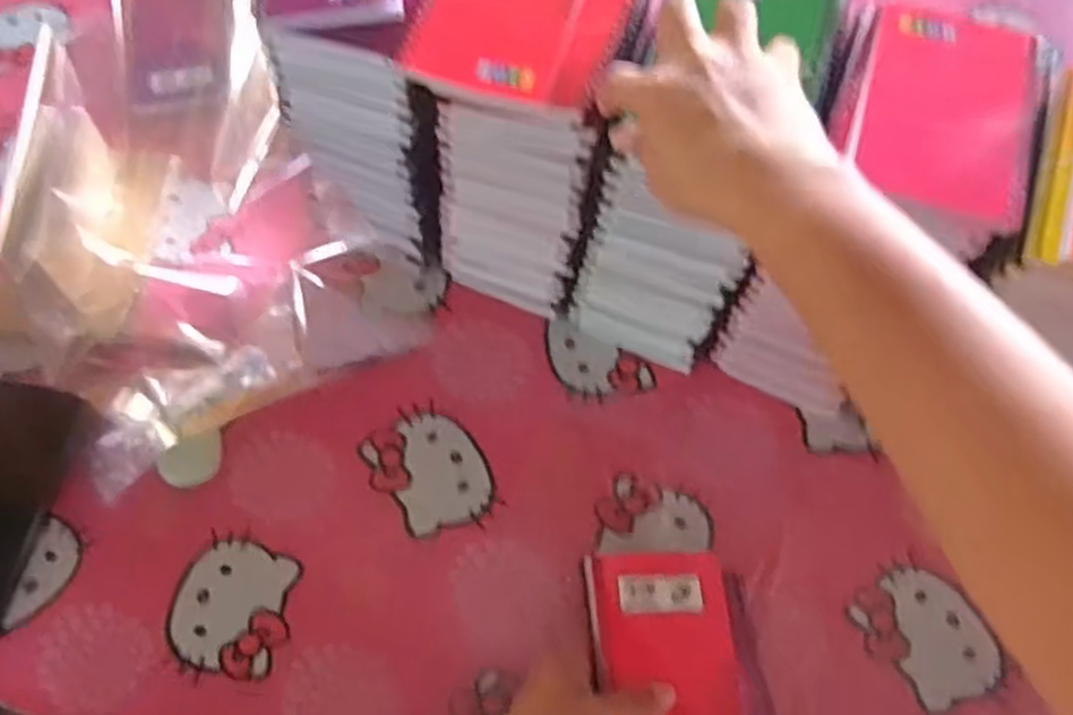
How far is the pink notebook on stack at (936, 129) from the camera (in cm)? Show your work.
Endpoints: (838, 95), (1033, 144)
Physical size ≈ 10.2 cm
Apparent size = √((1033 − 838)² + (144 − 95)²) = 201 px
Focal length ≈ 860 px
Distance from the camera = focal length × physical size ÷ apparent size = 860 × 10.2 ÷ 201 = 43.6 cm
